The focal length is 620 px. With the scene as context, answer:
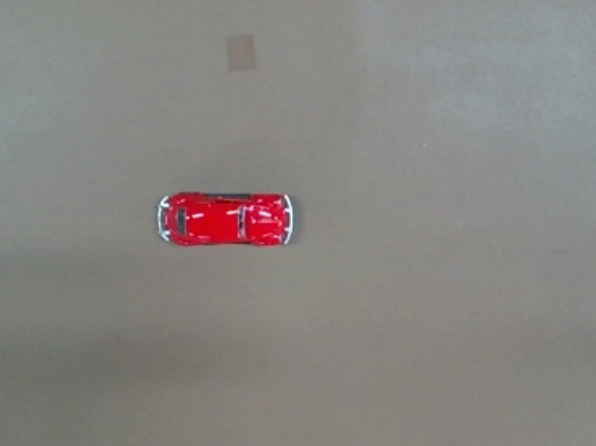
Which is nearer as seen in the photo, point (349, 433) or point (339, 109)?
point (339, 109)

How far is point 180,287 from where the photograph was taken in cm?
57.0

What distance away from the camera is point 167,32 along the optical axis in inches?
21.34

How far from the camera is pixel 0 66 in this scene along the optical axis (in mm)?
547

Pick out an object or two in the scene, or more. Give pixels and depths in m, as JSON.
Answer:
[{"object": "toy", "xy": [225, 218], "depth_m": 0.533}]

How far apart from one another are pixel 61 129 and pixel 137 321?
18.5 centimetres

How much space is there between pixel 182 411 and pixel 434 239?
0.285 metres

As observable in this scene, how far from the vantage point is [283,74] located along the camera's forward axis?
21.45 inches

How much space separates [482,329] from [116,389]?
0.347 meters

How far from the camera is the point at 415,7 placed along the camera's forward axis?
0.536 m

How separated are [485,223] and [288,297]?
19.1 cm

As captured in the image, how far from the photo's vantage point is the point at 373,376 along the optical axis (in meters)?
0.577

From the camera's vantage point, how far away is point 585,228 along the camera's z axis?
0.558 meters

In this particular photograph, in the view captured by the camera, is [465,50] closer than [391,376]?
Yes

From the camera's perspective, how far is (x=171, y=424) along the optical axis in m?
0.585

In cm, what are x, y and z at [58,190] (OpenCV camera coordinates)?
(-21.4, -2.9, 56.0)

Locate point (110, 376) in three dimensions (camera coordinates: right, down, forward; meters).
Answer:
(-0.176, 0.144, 0.580)
